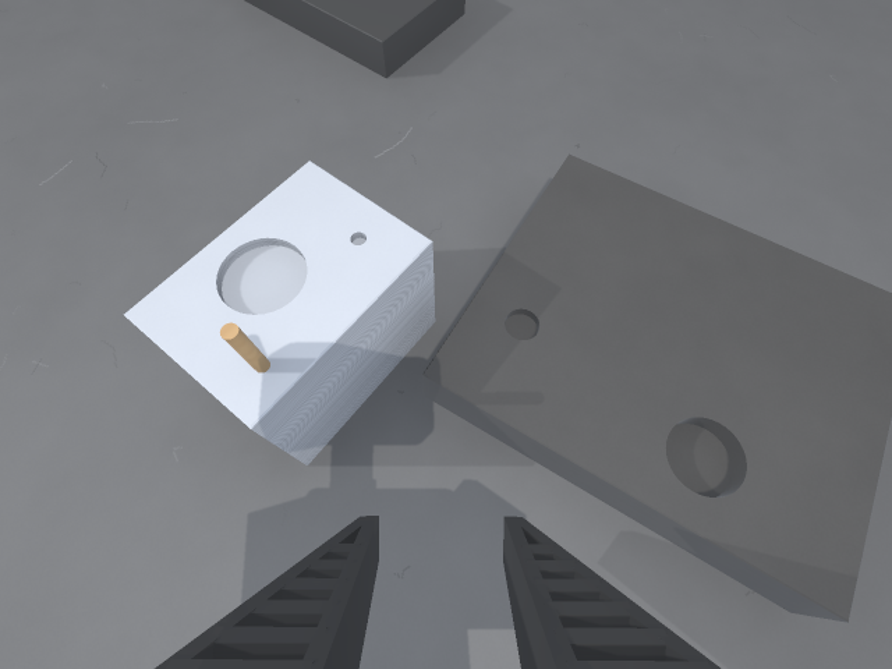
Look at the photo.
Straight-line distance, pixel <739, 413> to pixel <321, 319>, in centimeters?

14.6

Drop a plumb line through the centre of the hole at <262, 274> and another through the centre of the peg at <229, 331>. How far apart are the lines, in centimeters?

3.1

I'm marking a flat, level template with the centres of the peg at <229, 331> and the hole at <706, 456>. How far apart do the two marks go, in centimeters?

14.2

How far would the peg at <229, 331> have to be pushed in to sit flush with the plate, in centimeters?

2.3

